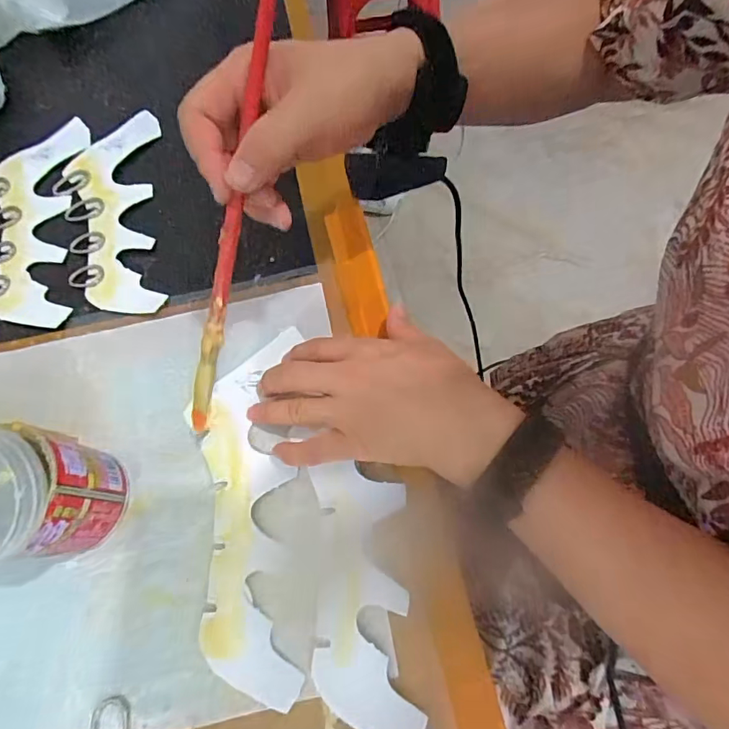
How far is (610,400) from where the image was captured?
0.35 metres

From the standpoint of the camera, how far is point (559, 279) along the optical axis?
1260 mm

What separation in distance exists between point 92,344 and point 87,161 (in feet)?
0.63

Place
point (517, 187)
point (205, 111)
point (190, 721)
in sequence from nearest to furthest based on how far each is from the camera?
point (205, 111) < point (190, 721) < point (517, 187)

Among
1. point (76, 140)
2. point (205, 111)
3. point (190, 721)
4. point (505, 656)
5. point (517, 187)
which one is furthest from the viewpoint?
point (517, 187)

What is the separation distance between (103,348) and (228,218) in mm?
176

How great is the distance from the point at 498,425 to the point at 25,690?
0.30 meters

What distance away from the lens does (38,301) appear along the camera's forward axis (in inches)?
14.77

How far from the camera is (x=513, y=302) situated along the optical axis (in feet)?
4.16

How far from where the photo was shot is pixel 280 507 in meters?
0.29

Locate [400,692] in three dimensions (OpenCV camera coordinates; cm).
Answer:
(2.0, 17.5, 25.2)

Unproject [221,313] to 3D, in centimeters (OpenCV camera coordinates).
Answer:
(-7.9, -2.9, 26.3)

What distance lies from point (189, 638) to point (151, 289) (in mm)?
246

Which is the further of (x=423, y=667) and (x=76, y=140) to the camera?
(x=76, y=140)

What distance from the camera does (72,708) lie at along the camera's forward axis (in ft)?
0.87

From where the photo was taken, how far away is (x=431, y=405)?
0.24m

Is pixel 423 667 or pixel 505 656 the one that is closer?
pixel 423 667

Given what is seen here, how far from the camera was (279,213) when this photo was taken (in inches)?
9.96

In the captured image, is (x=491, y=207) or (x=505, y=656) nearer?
(x=505, y=656)

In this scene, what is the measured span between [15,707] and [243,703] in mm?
127

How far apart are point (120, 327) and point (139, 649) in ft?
0.71

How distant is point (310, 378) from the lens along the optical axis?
10.99 inches

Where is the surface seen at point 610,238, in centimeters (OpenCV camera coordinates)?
(66.7, -34.2, 124.1)
